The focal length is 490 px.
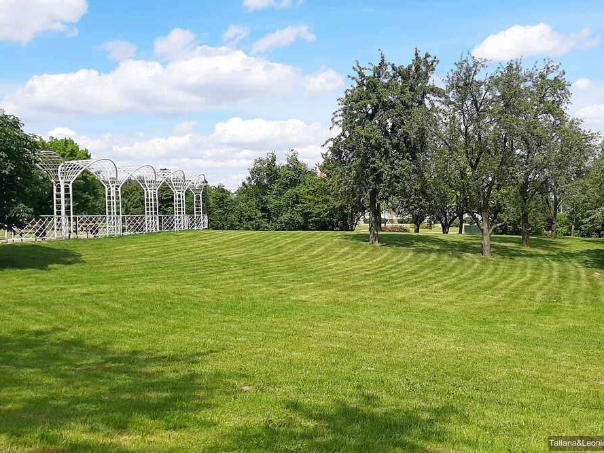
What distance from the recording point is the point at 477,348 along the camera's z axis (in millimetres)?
10449

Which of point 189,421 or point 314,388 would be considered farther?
point 314,388

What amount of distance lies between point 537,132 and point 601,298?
12266 millimetres

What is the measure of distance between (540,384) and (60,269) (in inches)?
705

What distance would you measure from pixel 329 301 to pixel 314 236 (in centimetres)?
1954

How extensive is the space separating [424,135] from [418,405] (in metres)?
25.8

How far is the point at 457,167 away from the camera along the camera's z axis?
2843cm

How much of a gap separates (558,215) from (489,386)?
5693cm

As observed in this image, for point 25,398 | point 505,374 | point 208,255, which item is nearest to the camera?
point 25,398

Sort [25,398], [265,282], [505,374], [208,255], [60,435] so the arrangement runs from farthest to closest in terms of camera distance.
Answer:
[208,255], [265,282], [505,374], [25,398], [60,435]

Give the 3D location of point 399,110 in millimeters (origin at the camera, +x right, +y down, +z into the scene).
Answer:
(5961, -7112, 29784)

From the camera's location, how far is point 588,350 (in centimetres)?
1057

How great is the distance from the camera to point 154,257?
2450 cm

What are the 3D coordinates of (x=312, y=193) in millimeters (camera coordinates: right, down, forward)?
(1158, -3556, 53705)

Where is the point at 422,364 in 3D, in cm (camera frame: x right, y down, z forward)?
(217, 247, 868)

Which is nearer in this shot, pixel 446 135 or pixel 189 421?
pixel 189 421

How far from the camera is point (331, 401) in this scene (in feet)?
20.1

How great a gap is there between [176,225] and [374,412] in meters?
37.3

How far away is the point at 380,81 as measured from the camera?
3100 cm

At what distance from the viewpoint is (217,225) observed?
5594 cm

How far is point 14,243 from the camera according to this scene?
26.2 metres

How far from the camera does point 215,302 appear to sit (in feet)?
49.0

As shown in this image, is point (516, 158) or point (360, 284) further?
point (516, 158)
